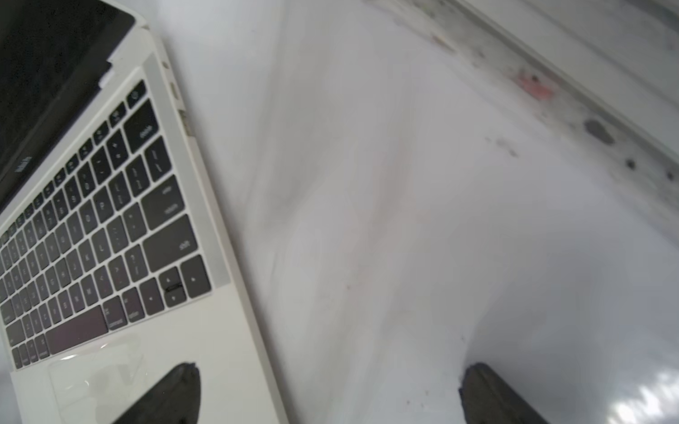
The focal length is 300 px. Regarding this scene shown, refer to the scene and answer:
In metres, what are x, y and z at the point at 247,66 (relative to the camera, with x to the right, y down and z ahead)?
(-0.039, -0.057, 0.126)

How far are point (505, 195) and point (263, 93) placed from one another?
0.095 meters

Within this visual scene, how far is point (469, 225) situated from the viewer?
9.3 cm

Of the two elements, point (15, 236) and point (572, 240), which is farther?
point (15, 236)

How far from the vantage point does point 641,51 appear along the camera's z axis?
0.240ft

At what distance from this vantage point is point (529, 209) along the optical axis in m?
0.086

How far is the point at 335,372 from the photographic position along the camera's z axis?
0.117 meters

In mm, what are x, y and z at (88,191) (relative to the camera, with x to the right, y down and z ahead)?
(-150, -11, 178)

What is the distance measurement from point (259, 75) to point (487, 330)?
0.391ft

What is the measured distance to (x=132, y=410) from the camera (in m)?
0.072

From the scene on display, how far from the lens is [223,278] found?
13.5 centimetres

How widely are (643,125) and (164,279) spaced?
0.619 feet

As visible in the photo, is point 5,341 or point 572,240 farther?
point 5,341

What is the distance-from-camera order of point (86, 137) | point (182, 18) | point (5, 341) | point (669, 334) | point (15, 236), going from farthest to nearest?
1. point (5, 341)
2. point (15, 236)
3. point (86, 137)
4. point (182, 18)
5. point (669, 334)

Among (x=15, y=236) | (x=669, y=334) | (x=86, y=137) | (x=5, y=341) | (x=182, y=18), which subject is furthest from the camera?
(x=5, y=341)

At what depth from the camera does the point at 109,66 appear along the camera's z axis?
0.158m

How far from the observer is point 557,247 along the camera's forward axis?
3.32 inches

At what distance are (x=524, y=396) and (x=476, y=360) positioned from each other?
0.048 feet

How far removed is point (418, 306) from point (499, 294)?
2.4 centimetres

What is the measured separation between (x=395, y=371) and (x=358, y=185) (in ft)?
0.201

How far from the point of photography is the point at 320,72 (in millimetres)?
112

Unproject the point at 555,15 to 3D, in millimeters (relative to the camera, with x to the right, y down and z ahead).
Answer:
(56, -48, 79)

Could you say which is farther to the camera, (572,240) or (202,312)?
(202,312)
